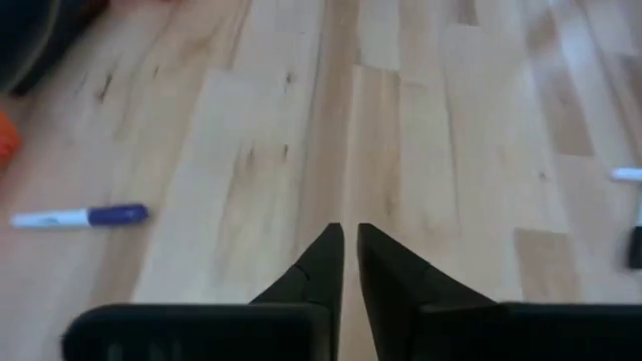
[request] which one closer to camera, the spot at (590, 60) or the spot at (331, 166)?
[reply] The spot at (331, 166)
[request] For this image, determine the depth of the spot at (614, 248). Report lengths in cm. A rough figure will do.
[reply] 25 cm
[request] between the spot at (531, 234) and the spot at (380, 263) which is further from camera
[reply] The spot at (531, 234)
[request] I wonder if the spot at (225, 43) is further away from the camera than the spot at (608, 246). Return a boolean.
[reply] True
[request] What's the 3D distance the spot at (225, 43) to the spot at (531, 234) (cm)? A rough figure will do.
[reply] 31 cm
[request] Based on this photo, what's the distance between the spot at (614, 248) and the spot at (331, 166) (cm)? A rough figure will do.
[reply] 23 cm
